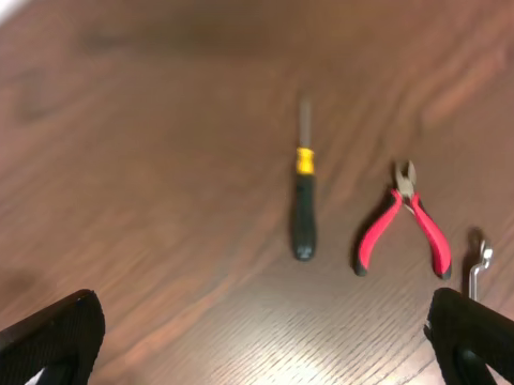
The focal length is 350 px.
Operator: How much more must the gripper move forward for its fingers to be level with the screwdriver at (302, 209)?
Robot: 200 millimeters
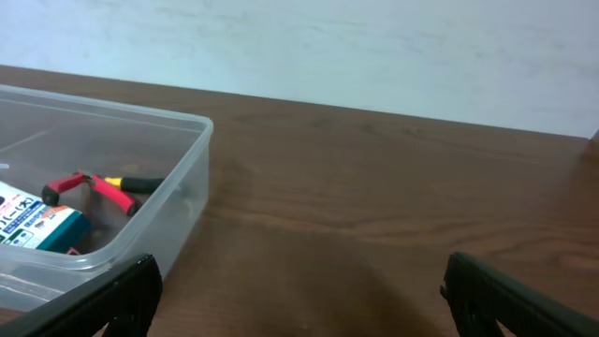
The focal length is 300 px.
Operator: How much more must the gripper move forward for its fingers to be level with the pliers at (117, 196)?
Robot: 202 millimeters
